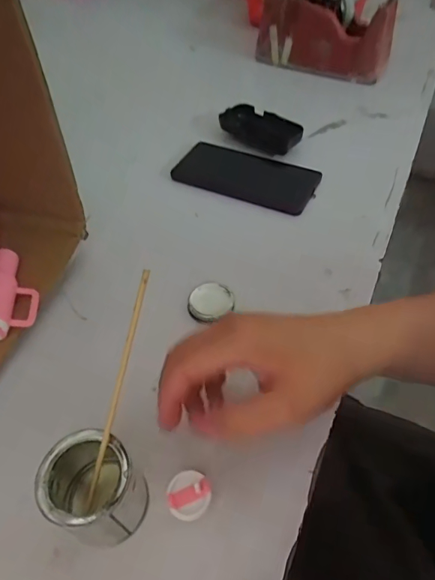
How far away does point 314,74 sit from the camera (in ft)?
2.12

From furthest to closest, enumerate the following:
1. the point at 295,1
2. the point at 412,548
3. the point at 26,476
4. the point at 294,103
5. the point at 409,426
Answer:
the point at 294,103 → the point at 295,1 → the point at 409,426 → the point at 412,548 → the point at 26,476

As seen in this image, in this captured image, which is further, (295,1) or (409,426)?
(295,1)

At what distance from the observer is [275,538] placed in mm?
263

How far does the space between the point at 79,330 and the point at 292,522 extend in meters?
0.23

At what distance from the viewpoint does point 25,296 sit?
14.44 inches

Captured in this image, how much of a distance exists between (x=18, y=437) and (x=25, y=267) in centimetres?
14.9

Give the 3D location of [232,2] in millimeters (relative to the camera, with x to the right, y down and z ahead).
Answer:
(26, -511, 761)

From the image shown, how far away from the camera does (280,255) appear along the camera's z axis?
424mm

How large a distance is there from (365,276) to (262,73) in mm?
477

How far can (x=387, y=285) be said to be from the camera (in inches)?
62.51

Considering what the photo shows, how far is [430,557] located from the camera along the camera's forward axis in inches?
12.65

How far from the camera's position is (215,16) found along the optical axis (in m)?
0.82

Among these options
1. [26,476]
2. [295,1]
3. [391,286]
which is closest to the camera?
[26,476]

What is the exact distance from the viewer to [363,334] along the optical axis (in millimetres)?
260

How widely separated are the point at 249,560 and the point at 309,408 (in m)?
0.10

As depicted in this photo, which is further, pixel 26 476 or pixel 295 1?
pixel 295 1

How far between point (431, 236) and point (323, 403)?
1464mm

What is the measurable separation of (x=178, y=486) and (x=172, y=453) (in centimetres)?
2.9

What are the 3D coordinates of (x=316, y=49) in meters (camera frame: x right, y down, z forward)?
(0.153, -0.371, 0.661)

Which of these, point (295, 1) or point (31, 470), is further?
point (295, 1)

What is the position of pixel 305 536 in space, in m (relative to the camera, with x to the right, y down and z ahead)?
(0.072, 0.201, 0.349)

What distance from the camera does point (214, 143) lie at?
0.53 meters
